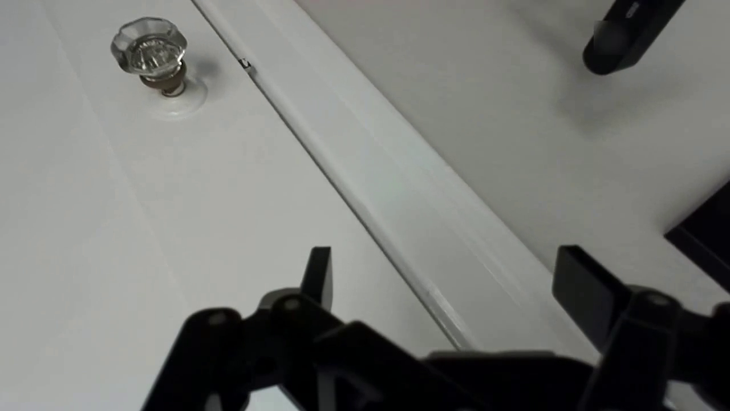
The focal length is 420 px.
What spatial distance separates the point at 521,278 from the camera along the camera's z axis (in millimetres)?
321

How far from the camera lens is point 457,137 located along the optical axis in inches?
15.20

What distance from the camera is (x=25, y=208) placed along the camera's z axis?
326 mm

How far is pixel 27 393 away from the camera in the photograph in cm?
26.9

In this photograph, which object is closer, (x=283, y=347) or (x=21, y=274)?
(x=283, y=347)

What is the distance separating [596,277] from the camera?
0.132 m

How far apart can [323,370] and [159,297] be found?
0.251 m

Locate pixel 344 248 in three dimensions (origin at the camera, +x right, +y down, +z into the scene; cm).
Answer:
(-1.8, 3.1, 32.4)

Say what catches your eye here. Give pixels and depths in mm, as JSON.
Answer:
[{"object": "knob", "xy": [150, 48], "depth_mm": 319}]

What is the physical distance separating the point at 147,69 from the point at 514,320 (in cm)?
33.1

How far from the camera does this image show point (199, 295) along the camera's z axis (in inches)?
11.89

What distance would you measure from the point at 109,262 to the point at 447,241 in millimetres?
256

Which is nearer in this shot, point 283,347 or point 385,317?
point 283,347

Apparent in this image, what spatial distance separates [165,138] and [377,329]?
0.240m

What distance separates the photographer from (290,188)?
0.344 m

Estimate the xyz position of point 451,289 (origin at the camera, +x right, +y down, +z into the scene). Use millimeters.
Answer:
(64, 62, 316)

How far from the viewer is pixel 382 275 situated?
0.317 m
